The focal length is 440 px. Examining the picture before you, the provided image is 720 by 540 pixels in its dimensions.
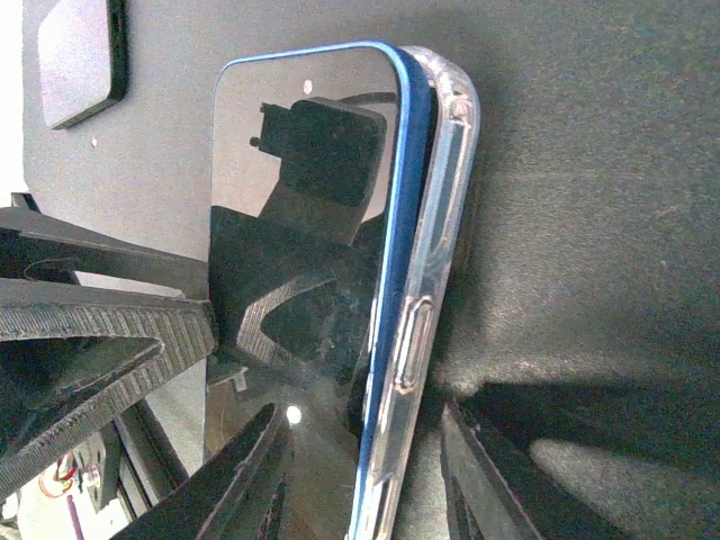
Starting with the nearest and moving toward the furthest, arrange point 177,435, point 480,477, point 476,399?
point 480,477 < point 476,399 < point 177,435

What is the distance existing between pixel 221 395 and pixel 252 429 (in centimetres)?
5.3

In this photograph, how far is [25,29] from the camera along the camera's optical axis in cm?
40.2

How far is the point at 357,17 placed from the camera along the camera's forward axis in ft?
0.358

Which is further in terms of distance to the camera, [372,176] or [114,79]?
[114,79]

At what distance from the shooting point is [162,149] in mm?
200

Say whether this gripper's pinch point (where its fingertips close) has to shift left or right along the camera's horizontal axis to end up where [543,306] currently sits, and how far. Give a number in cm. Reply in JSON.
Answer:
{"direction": "right", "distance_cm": 3.2}

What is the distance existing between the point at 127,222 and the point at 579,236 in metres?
0.235

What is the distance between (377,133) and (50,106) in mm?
339

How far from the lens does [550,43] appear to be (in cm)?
7.7

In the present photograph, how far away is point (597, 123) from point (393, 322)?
5.0 cm

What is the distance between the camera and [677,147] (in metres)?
0.065

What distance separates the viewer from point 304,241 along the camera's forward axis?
9.9 cm

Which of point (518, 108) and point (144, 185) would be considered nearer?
point (518, 108)

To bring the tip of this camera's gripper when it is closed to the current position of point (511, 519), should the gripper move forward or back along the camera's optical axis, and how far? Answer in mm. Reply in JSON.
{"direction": "back", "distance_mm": 39}

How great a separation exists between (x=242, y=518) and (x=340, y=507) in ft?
0.143

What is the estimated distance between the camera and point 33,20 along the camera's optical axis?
37.6cm

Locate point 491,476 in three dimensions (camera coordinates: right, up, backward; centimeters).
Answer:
(2.0, -3.0, -6.4)

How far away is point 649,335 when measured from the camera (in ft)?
0.228

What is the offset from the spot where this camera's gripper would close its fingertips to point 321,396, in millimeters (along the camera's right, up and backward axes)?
(-11, 5, -5)

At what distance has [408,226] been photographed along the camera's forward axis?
81mm

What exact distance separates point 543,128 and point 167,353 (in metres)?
0.111

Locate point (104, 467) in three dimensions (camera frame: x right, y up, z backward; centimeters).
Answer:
(-15.7, -12.2, -27.2)

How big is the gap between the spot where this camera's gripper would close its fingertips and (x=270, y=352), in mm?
31

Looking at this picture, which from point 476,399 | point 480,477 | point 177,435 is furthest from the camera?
point 177,435

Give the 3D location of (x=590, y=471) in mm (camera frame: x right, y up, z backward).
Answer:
(42, -36, -78)

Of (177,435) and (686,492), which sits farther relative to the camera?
(177,435)
